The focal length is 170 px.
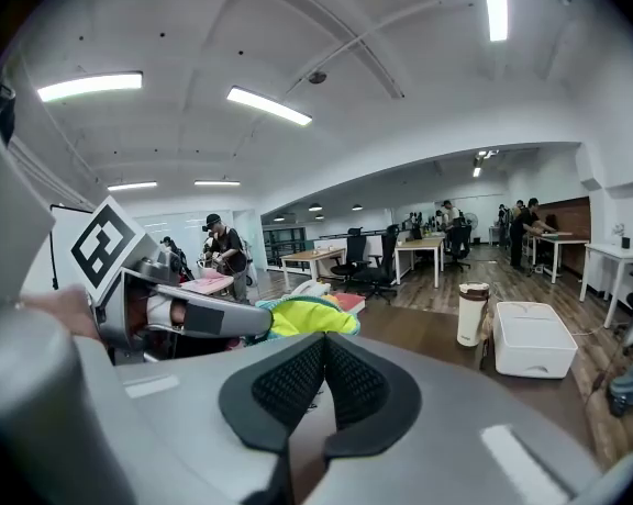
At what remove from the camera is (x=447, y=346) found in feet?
1.208

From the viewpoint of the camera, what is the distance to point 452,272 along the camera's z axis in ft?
9.705

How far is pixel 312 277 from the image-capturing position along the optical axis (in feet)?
9.784

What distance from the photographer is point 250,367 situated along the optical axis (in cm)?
6.1

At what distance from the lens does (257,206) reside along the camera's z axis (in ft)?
19.664

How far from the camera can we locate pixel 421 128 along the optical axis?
202.4 cm

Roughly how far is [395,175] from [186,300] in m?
6.171

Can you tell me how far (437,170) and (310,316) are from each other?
247.82 inches

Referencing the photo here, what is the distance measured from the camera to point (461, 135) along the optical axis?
5.338 feet

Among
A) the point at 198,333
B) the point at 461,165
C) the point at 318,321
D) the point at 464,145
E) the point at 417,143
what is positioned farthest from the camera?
the point at 461,165

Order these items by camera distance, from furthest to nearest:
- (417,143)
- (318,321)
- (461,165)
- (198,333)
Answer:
(461,165) > (417,143) > (318,321) > (198,333)

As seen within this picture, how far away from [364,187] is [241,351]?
20.169 feet

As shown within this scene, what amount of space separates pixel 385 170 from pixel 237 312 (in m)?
3.324

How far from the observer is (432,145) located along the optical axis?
1988mm

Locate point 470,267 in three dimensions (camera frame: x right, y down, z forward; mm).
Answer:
(3622, 346, 2959)

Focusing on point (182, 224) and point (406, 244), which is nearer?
point (406, 244)

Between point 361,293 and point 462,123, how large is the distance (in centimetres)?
322.4

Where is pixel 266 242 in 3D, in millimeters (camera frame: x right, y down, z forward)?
(-1880, -393, 6106)

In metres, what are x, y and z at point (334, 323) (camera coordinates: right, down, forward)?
(0.017, 0.068, 0.149)

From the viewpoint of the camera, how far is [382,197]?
5.372 m

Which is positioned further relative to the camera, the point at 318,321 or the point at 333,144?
the point at 333,144

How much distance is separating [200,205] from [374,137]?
17.103ft
